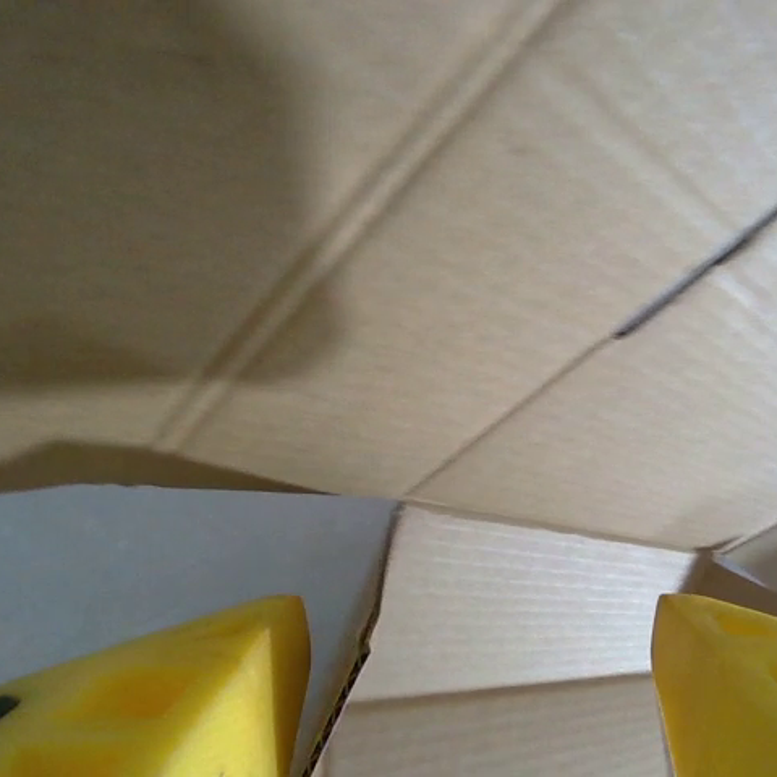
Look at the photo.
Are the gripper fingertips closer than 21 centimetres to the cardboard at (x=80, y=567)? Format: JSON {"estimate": true}
